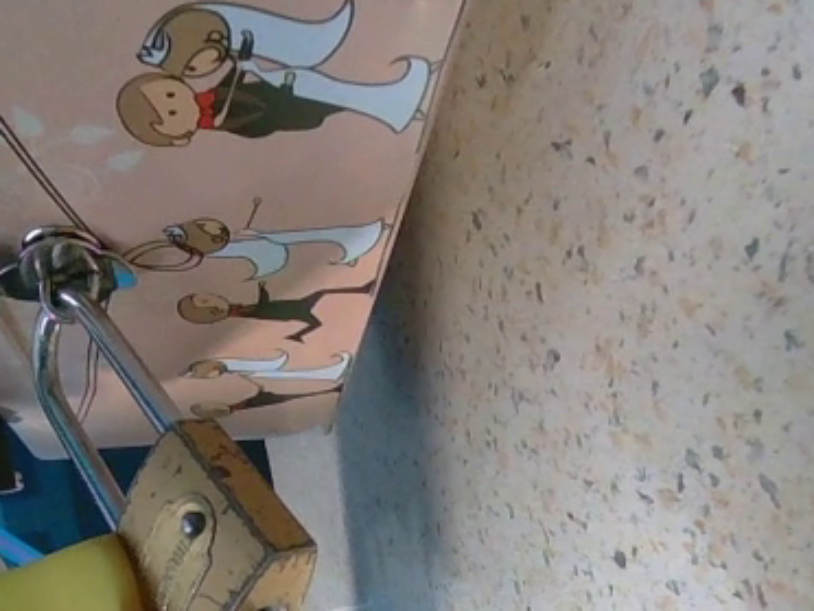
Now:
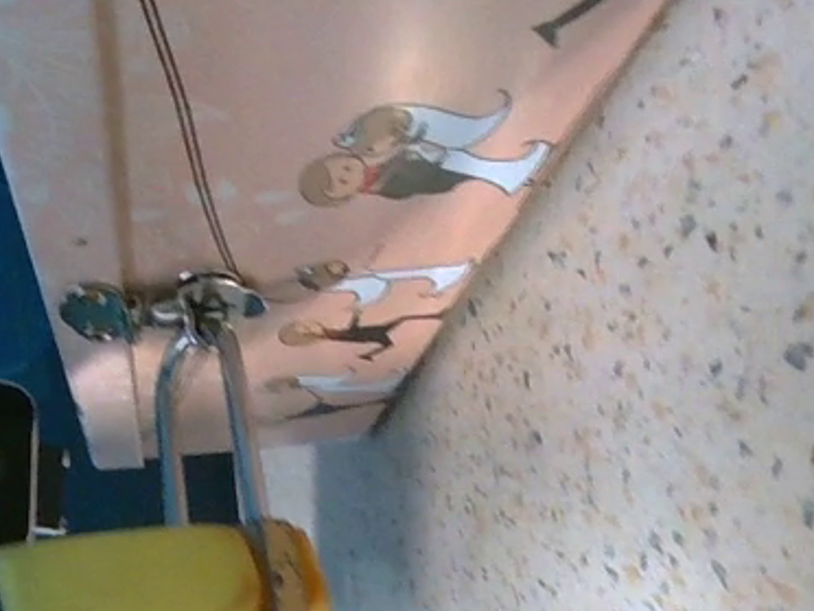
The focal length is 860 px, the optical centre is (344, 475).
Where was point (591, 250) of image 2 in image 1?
[600, 132]
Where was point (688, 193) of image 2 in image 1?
[708, 41]
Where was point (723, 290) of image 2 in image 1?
[755, 152]
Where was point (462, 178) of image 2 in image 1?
moved
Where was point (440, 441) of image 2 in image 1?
[455, 372]
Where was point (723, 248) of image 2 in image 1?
[753, 101]
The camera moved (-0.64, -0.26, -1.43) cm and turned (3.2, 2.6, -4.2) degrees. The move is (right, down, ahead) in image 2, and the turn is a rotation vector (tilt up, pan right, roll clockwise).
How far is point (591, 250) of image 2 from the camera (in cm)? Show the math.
Same point in image 1: (600, 132)
Lens distortion: small
Without the rotation = (600, 132) rotated by (-3.2, -2.6, 4.2) degrees = (575, 208)
Disparity in y = 208 - 250 = -42 px
Pixels from centre = 208 - 475 = -267 px
Depth = (focal length * move down - pixels from centre * move ahead) / disparity = (860 * (-0.26) - (-267) * (-1.43)) / (-42) = (-223.6 - 381.81) / (-42) = -605.41 / (-42) = 14.4 cm
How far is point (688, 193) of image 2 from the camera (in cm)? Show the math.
Same point in image 1: (708, 41)
Lens distortion: small
Without the rotation = (708, 41) rotated by (-3.2, -2.6, 4.2) degrees = (682, 132)
Disparity in y = 132 - 193 = -61 px
Pixels from centre = 132 - 475 = -343 px
Depth = (focal length * move down - pixels from centre * move ahead) / disparity = (860 * (-0.26) - (-343) * (-1.43)) / (-61) = (-223.6 - 490.49) / (-61) = -714.09 / (-61) = 11.7 cm
